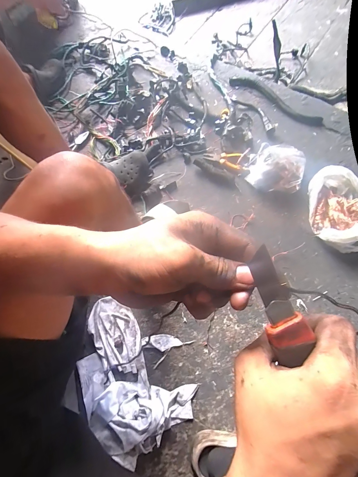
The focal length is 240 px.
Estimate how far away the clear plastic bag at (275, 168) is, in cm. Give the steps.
Opposite edges: (246, 167), (305, 167)
Physical size ≈ 20.0 cm
Size in pixels = 305 - 246 = 59 px
Depth = focal length · physical size / size in pixels = 240 · 20.0 / 59 = 81.4 cm
